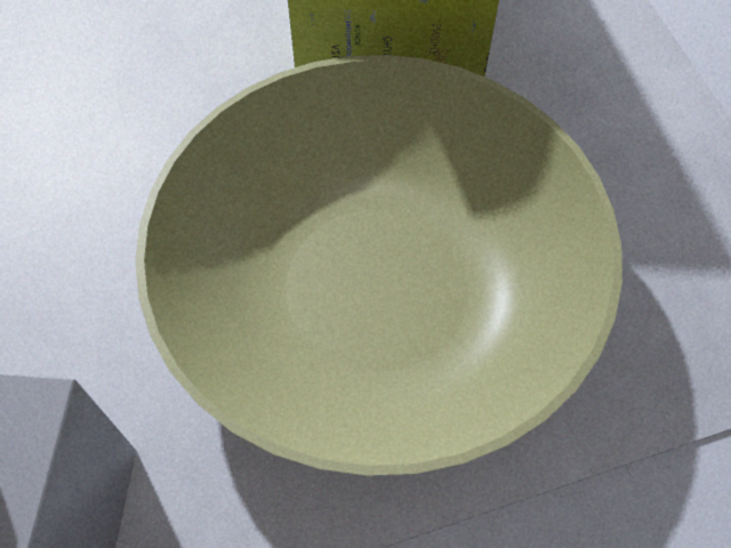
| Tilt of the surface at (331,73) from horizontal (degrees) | 63 |
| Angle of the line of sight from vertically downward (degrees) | 29 |
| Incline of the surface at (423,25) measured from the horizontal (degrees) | 90 |
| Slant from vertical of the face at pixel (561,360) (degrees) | 35 |
